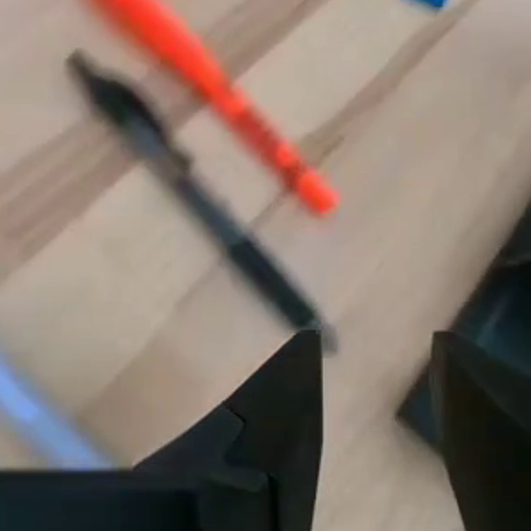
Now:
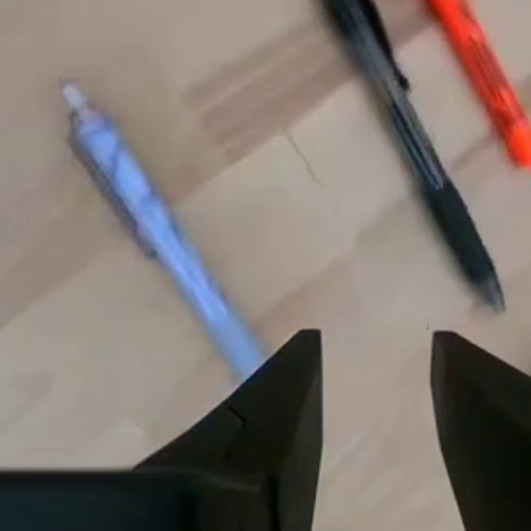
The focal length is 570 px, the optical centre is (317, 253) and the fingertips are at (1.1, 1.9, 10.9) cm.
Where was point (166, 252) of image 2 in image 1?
out of view
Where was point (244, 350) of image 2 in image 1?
[68, 443]
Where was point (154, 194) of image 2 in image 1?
out of view
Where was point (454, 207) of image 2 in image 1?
[266, 262]
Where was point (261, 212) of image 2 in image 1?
[67, 300]
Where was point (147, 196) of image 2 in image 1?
out of view
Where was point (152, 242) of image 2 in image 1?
out of view
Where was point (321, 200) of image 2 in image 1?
[129, 279]
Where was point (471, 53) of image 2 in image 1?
[247, 123]
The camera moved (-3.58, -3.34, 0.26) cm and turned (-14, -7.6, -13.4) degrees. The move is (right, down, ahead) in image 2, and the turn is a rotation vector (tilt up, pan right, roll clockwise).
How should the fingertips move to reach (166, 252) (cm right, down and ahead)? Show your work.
In image 1: out of view, so can't triangulate
Depth ~ 17.8 cm
Right of the camera = (x - centre x) * depth / focal length = (166 - 317) * 17.8 / 570 = -4.7 cm
Down from the camera = (y - centre y) * depth / focal length = (252 - 253) * 17.8 / 570 = 0.0 cm
Offset = (right, down, depth) - fingertips = (-4.7, 0.0, 17.8) - (1.1, 1.9, 10.9) = (-5.8, -1.9, 6.9) cm
Between the fingers? no
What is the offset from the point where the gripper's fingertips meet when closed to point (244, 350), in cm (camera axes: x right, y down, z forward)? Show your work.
In image 1: (68, 443)
Lens distortion: small
With the camera's turn undone = (68, 443) rotated by (14, 7.6, 13.4) degrees = (142, 245)
Parallax in y = 245 - 350 = -105 px
Pixels from centre = 245 - 253 = -8 px
Depth = (focal length * move down - pixels from centre * move ahead) / parallax = (570 * (-3.34) - (-8) * 0.26) / (-105) = (-1903.8 - (-2.08)) / (-105) = -1901.72 / (-105) = 18.1 cm
Right of the camera = (x - centre x) * depth / focal length = (244 - 317) * 18.1 / 570 = -2.3 cm
Down from the camera = (y - centre y) * depth / focal length = (350 - 253) * 18.1 / 570 = 3.1 cm
Offset = (right, down, depth) - fingertips = (-2.3, 3.1, 18.1) - (1.1, 1.9, 10.9) = (-3.4, 1.2, 7.2) cm
Between the fingers? no
